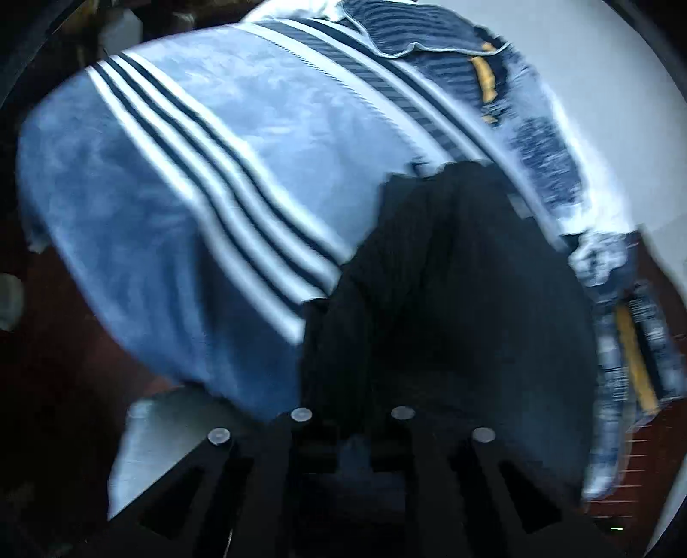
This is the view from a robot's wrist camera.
**Question:** For this image, is the spot at pixel (512, 308) less than 10 cm away from the camera? Answer yes or no.
**Answer:** no

**Question:** What is the distance between the camera and the spot at pixel (487, 130)? Tell me briefly.
**Answer:** Approximately 57.4 cm.

**Question:** So which is further, the spot at pixel (255, 110) or the spot at pixel (292, 268)? Tell me briefly.
**Answer:** The spot at pixel (255, 110) sits farther back.

**Question:** camera to the blue striped bedspread @ (172, 193) distance pls
Tell me briefly.
**Answer:** 15.4 cm, roughly.

**Question:** How far is the dark ribbed black garment @ (451, 279) away from the blue striped bedspread @ (172, 193)? Tell me briefly.
**Answer:** It comes to 22.4 cm.

**Question:** If you measured straight from the spot at pixel (255, 110) to the spot at pixel (487, 130) with a ruler, what would you get? Tell me briefly.
**Answer:** Looks like 68.5 cm.

